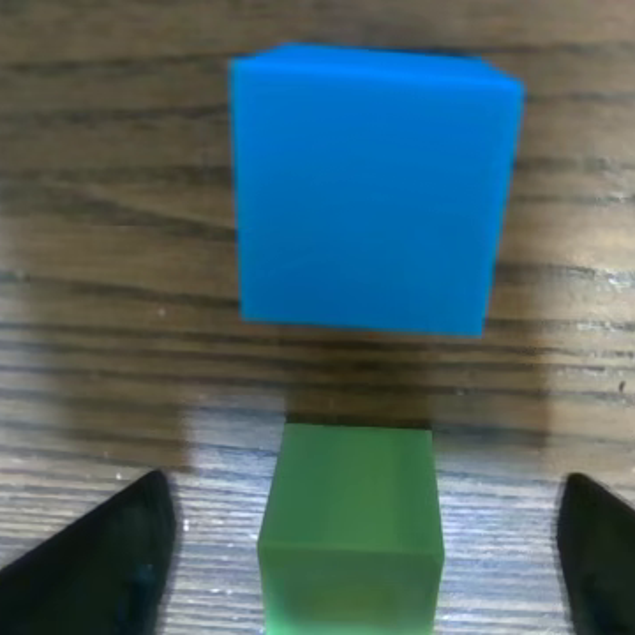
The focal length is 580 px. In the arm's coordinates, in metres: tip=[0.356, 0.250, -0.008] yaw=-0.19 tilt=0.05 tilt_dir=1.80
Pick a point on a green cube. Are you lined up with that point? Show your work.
Green cube: pixel (353, 528)
Going straight down, the gripper lands at: (367, 501)
Gap right in the image ≈ -0.002 m
Gap up in the image ≈ 0.009 m, after correcting for the viewing angle (in raw pixels, the point is below the landing spot)
Image right, in the arm's axes = (cos(yaw), sin(yaw)) = (cos(-0.19), sin(-0.19)) = (0.982, -0.189)
Image up, in the arm's axes = (-sin(yaw), cos(yaw)) = (0.189, 0.982)
Move = gap right × image right + gap up × image up = -0.002 × (0.982, -0.189) + 0.009 × (0.189, 0.982) = (0.000, 0.009) m
Target = tip + move = (0.356, 0.250) + (0.000, 0.009) = (0.356, 0.259) m
Distance to move = √(0.000² + 0.009²) = 0.009 m
Lined up (within 0.02 m)? 0.009 < 0.02, so yes
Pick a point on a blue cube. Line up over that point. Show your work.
Blue cube: pixel (378, 186)
Going straight down, the gripper lands at: (367, 501)
Gap right in the image ≈ 0.001 m
Gap up in the image ≈ 0.058 m
Image right, in the arm's axes = (cos(yaw), sin(yaw)) = (cos(-0.19), sin(-0.19)) = (0.982, -0.189)
Image up, in the arm's axes = (-sin(yaw), cos(yaw)) = (0.189, 0.982)
Move = gap right × image right + gap up × image up = 0.001 × (0.982, -0.189) + 0.058 × (0.189, 0.982) = (0.012, 0.057) m
Target = tip + move = (0.356, 0.250) + (0.012, 0.057) = (0.368, 0.307) m
Distance to move = √(0.012² + 0.057²) = 0.058 m
Lined up before the move (within 0.02 m)? 0.058 ≥ 0.02, so no
